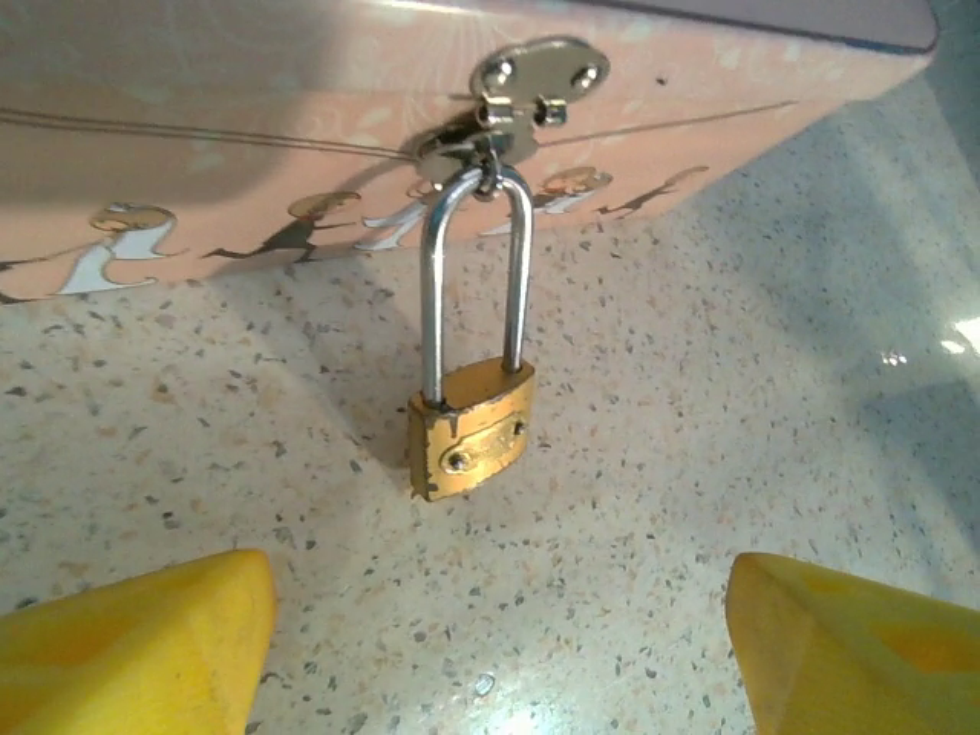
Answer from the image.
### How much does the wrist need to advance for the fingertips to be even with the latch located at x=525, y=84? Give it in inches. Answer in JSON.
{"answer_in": 1}

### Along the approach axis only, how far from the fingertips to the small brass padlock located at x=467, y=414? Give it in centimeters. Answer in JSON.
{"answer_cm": 4}

